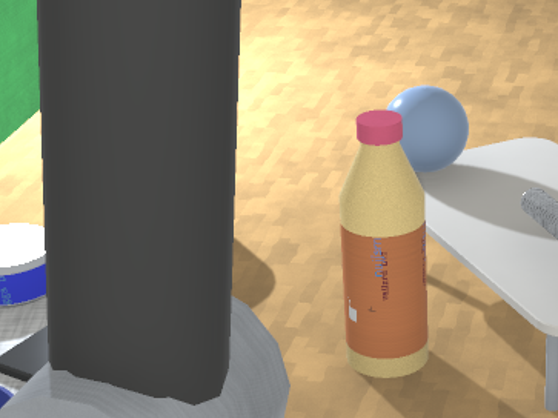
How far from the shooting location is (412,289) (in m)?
0.979

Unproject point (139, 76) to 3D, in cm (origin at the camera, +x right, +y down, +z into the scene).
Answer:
(-5.3, -5.0, 54.9)

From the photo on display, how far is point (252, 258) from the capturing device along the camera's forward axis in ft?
3.857

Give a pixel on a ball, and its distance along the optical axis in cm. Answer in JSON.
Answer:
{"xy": [431, 126], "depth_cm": 108.7}

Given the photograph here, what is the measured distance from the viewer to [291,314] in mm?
1090

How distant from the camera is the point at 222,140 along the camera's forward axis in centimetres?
58.3

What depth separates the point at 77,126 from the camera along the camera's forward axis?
1.852ft

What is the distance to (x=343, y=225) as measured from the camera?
973 millimetres

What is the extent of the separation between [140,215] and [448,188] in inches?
21.82

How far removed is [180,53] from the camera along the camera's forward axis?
21.63 inches

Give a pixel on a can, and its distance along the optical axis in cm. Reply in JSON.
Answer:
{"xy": [2, 266], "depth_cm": 110.9}

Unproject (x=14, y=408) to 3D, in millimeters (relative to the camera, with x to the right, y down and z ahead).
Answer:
(-111, 84, 616)

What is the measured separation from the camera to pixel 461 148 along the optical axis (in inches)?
43.59
